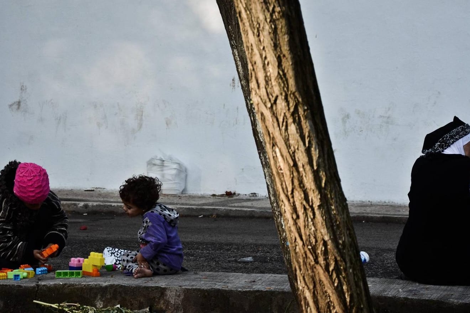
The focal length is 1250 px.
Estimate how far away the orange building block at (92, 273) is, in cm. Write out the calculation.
Opposite edges: (82, 272), (100, 272)
Actual size ≈ 11.6 cm
Size in pixels = 100 - 82 = 18 px
Depth = focal length · actual size / size in pixels = 1250 · 11.6 / 18 = 805.6 cm
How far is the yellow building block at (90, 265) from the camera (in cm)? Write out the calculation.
Opposite edges: (82, 265), (101, 265)
Actual size ≈ 13.1 cm
Size in pixels = 101 - 82 = 19 px
Depth = focal length · actual size / size in pixels = 1250 · 13.1 / 19 = 861.8 cm
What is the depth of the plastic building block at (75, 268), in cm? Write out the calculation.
Opposite edges: (68, 268), (82, 268)
Actual size ≈ 9.0 cm
Size in pixels = 82 - 68 = 14 px
Depth = focal length · actual size / size in pixels = 1250 · 9.0 / 14 = 803.6 cm
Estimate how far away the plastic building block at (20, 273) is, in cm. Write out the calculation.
Opposite edges: (7, 275), (27, 275)
Actual size ≈ 12.7 cm
Size in pixels = 27 - 7 = 20 px
Depth = focal length · actual size / size in pixels = 1250 · 12.7 / 20 = 793.8 cm
